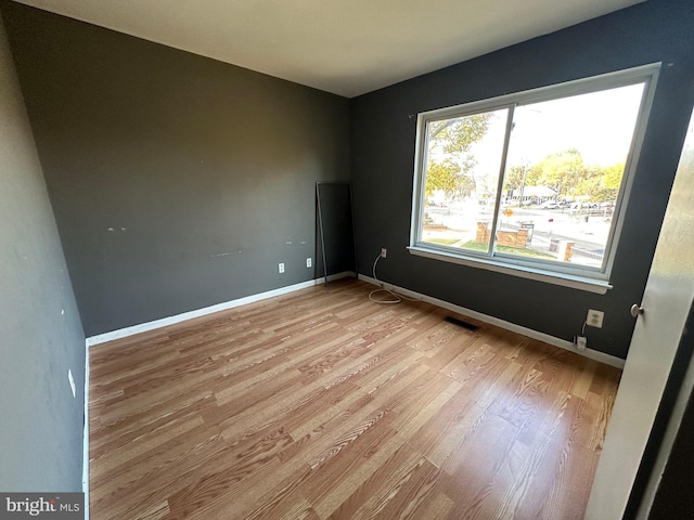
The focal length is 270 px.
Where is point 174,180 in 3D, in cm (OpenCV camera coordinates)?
(-158, -73, 247)

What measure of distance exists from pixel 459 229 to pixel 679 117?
1.61 meters

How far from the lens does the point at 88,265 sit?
2.17 metres

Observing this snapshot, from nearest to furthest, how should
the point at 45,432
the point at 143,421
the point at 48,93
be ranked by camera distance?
the point at 45,432 < the point at 143,421 < the point at 48,93

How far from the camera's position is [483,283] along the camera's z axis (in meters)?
2.69

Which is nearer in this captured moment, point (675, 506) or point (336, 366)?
point (675, 506)

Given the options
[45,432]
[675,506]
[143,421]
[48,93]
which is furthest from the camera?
[48,93]

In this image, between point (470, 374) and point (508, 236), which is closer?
point (470, 374)

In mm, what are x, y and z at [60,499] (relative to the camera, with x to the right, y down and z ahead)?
(-901, 755, 851)

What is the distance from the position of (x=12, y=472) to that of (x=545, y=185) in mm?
3126

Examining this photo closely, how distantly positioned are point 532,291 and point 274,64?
318 cm

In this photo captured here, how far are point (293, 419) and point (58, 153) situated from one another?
2489 millimetres

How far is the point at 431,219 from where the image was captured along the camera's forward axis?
3162 mm

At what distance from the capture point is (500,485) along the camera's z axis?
1.23m

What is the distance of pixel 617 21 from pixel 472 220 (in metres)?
1.61

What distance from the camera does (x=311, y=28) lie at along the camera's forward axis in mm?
2010

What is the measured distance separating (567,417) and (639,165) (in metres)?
1.70

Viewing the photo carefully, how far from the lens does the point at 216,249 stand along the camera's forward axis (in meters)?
2.83

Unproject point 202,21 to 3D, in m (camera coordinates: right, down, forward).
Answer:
(-1.03, -1.70, 1.93)

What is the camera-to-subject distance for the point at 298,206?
11.1 feet

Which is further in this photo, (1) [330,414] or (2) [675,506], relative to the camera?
(1) [330,414]

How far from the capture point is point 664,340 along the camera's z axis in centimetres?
57

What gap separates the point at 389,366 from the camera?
2039mm
